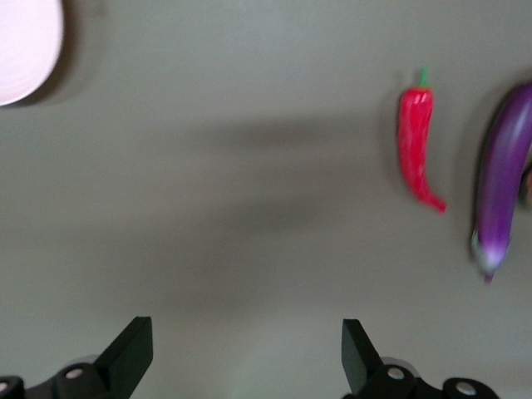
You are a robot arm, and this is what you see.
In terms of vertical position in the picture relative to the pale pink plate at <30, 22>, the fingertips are further down.
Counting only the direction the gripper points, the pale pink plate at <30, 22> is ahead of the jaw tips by 0.170 m.
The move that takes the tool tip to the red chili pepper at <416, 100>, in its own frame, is 0.164 m right, 0.154 m up and 0.183 m forward.
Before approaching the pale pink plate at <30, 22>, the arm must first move 0.223 m left and 0.225 m up.
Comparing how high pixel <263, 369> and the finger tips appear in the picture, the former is lower.
